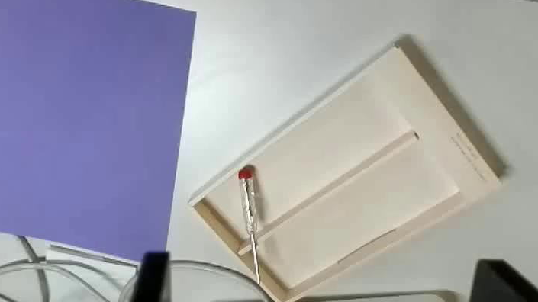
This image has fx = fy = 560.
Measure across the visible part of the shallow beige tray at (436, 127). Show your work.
Physical size ≈ 18.9 cm
Edge pixels: (297, 116), (392, 246)
Size in pixels = √((392 − 297)² + (246 − 116)²) = 161 px
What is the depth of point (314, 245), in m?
0.675
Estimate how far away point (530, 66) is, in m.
0.542
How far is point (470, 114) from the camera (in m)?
0.574
